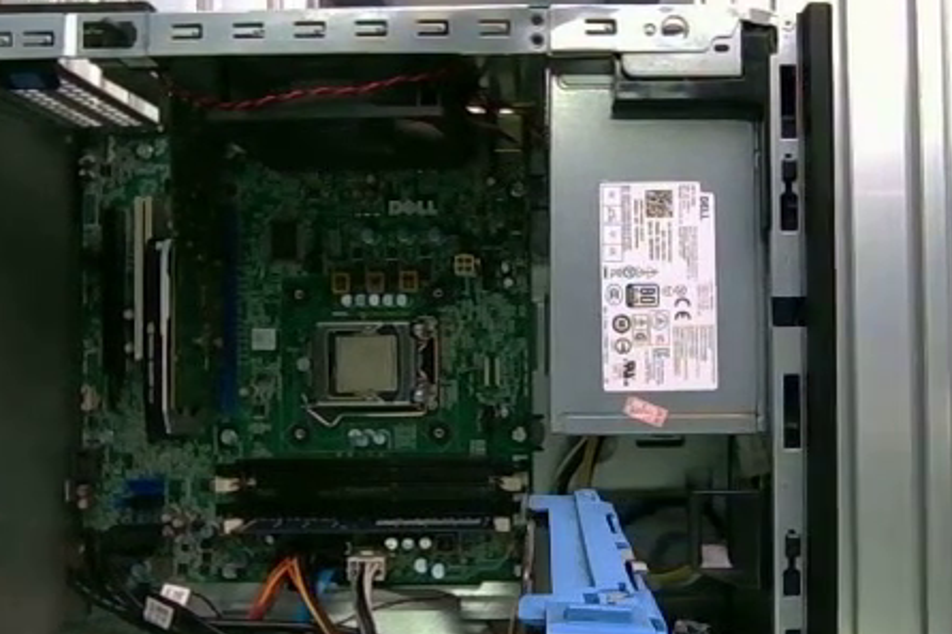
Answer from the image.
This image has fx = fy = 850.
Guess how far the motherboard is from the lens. 0.453 m
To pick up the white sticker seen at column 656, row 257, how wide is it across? 0.042 m
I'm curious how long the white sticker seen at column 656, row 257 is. 0.077 m
